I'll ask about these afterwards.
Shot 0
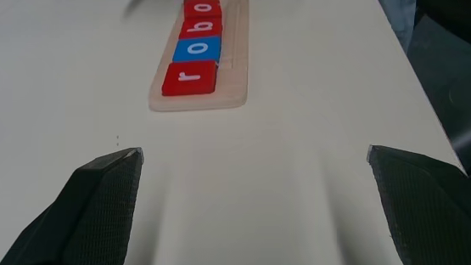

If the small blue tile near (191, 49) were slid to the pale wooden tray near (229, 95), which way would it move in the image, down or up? Down
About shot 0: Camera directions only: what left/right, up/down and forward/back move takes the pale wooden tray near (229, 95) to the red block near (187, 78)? 24 mm to the left, 10 mm up, 7 mm forward
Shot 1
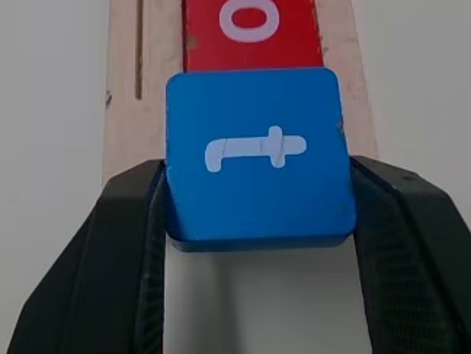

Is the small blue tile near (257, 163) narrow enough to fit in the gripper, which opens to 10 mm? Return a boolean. False
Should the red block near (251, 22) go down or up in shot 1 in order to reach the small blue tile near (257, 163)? Down
